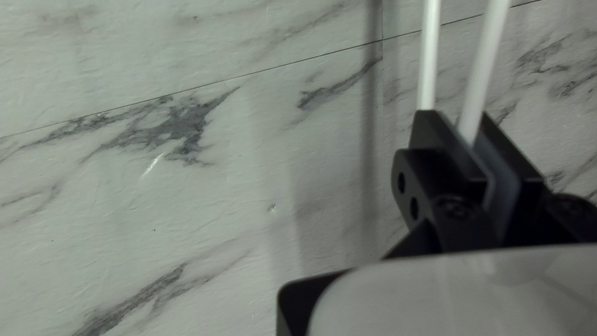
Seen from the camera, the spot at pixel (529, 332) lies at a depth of 0.070 metres.
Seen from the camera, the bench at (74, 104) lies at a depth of 0.263 metres.
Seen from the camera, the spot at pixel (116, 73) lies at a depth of 0.268 metres.
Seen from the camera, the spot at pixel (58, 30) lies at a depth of 0.245 metres.
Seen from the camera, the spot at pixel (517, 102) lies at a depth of 0.444 metres.
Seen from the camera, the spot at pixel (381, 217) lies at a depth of 0.418 metres.
